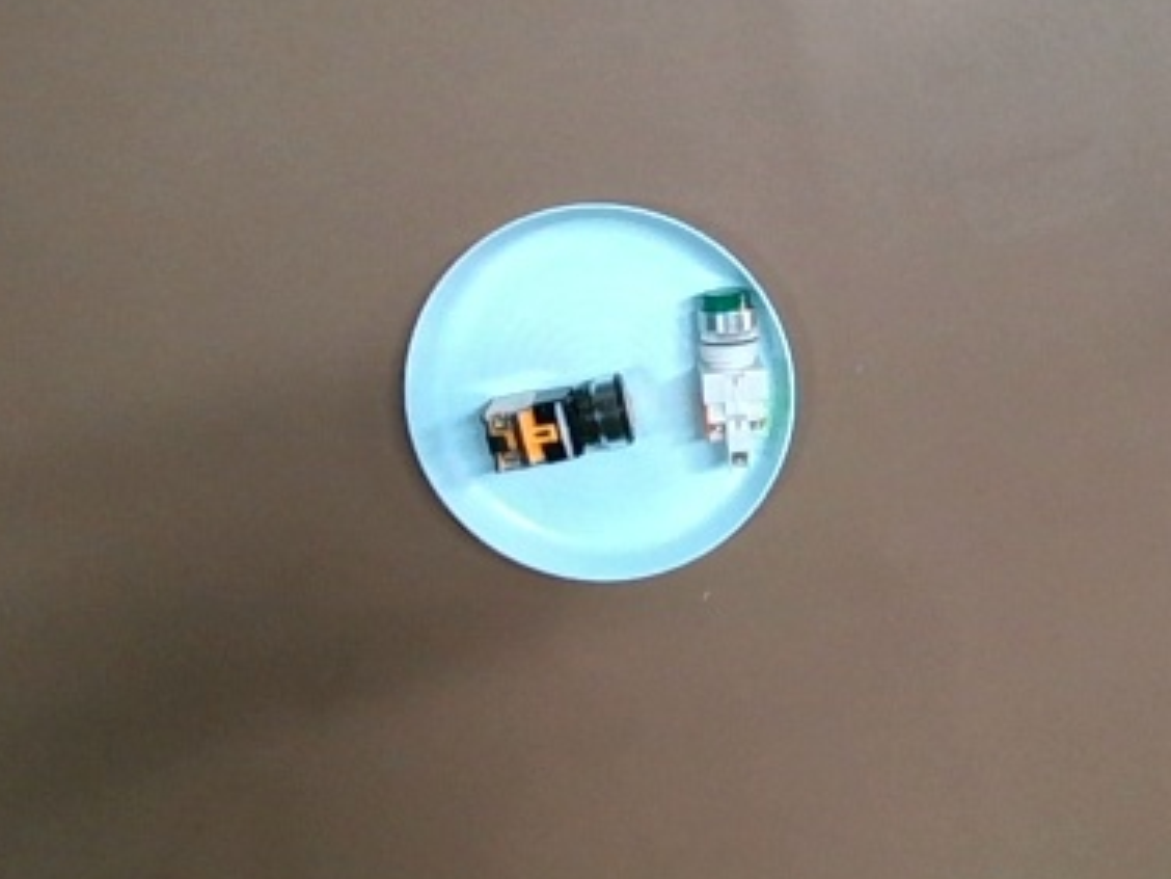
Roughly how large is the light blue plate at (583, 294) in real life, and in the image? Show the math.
True size ≈ 18.4 cm
Opposite edges: (406, 392), (792, 392)
Size in the image = 792 − 406 = 386 px
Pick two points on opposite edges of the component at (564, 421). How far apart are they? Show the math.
True size ≈ 6.8 cm
Opposite edges: (488, 437), (632, 408)
Size in the image = √((632 − 488)² + (437 − 408)²) = 147 px
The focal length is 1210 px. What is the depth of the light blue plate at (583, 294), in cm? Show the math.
Distance = focal length × true size / size in the image = 1210 × 18.4 / 386 = 57.7 cm
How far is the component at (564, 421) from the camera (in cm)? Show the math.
Distance = focal length × true size / size in the image = 1210 × 6.8 / 147 = 56.0 cm
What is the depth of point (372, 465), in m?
0.598
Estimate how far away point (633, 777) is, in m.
0.659
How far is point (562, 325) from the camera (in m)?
0.577
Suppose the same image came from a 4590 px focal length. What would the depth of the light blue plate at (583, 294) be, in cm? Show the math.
Distance = focal length × true size / size in the image = 4590 × 18.4 / 386 = 218.8 cm
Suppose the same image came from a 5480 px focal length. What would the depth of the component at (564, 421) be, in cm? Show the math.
Distance = focal length × true size / size in the image = 5480 × 6.8 / 147 = 253.5 cm
